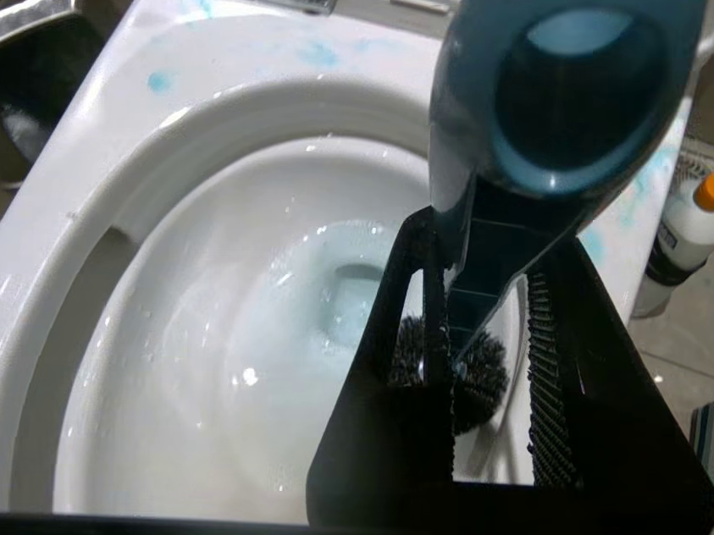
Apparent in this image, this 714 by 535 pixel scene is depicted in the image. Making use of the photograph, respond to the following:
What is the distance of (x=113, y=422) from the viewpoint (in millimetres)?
391

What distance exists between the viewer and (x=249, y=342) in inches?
18.31

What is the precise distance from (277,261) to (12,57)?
0.380 meters

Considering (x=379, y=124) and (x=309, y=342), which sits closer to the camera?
(x=379, y=124)

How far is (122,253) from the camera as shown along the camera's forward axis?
407 millimetres

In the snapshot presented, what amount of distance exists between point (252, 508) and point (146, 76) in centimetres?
30.5

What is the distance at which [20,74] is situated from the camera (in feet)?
2.035

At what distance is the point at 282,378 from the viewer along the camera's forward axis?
0.457 meters

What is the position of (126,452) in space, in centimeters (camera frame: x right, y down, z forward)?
(-15.2, 12.4, 39.0)

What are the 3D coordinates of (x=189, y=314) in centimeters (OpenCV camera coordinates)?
(-13.0, 3.7, 45.2)

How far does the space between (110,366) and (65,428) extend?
0.156ft

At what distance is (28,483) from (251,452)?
0.449ft

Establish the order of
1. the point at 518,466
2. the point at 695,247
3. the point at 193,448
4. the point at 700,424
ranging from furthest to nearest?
the point at 700,424 → the point at 695,247 → the point at 193,448 → the point at 518,466

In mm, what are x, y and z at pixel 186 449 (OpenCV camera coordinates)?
(-122, 132, 419)

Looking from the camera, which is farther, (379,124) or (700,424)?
(700,424)

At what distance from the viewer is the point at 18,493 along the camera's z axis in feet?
1.088

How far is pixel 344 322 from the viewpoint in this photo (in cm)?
48.7

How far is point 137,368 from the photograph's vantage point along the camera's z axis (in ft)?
1.373

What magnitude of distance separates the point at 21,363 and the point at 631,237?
14.41 inches

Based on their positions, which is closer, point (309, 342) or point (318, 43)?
point (318, 43)

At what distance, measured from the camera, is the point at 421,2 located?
353mm

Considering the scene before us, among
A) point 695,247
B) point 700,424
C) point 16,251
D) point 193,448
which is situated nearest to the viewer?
point 16,251

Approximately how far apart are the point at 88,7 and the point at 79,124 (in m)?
0.285
